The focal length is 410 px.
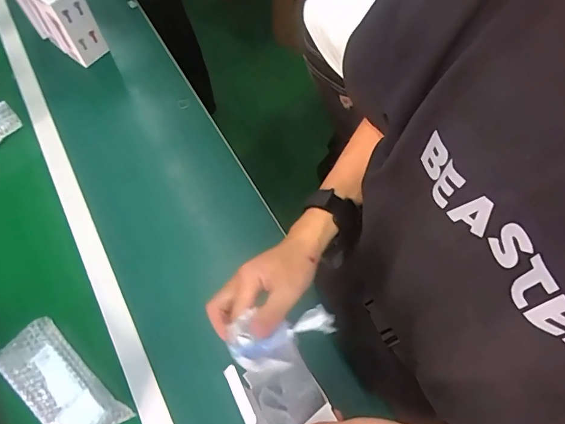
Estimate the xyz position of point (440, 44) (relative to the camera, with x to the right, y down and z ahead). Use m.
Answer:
(0.104, -0.111, 0.281)

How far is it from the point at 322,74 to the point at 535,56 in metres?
0.68

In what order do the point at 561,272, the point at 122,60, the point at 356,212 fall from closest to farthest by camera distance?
1. the point at 561,272
2. the point at 356,212
3. the point at 122,60

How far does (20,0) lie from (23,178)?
397 millimetres

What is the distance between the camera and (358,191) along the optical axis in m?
0.46

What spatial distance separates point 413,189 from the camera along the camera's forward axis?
333 millimetres

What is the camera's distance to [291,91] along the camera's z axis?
205.5 centimetres

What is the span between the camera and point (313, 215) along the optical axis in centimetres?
44.5

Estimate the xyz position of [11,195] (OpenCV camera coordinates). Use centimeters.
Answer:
(-59.2, -3.6, 86.5)

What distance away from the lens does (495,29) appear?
9.30 inches

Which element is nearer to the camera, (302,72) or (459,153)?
(459,153)

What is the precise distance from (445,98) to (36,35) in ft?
3.41

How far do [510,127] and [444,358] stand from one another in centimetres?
19.7

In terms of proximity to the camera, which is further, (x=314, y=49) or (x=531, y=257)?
(x=314, y=49)

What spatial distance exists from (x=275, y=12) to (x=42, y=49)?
3.541ft

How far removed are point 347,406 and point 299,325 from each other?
323mm

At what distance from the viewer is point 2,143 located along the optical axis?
810 mm

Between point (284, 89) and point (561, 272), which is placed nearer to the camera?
point (561, 272)

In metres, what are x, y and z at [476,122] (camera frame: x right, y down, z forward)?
(0.122, -0.057, 0.267)

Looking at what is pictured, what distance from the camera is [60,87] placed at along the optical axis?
2.837 ft

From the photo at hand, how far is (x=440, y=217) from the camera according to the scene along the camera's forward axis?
12.34 inches

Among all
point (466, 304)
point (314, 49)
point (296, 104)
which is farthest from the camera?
point (296, 104)

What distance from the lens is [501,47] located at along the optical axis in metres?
0.23
